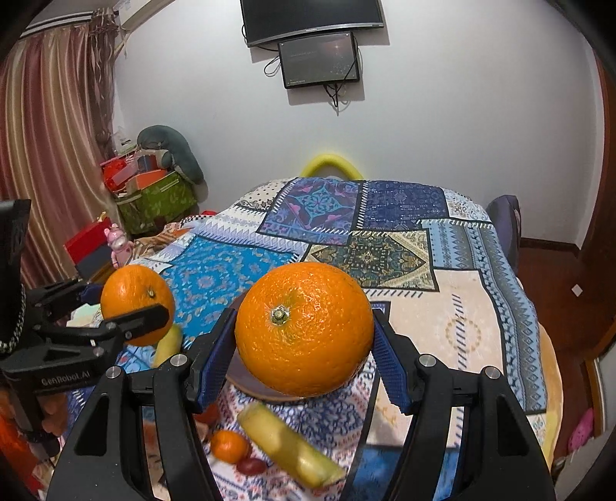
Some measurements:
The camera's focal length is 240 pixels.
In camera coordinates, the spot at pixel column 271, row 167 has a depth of 1405 millimetres.
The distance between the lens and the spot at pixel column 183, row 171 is 1420 millimetres.
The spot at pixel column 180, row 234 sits 936 millimetres from the camera.
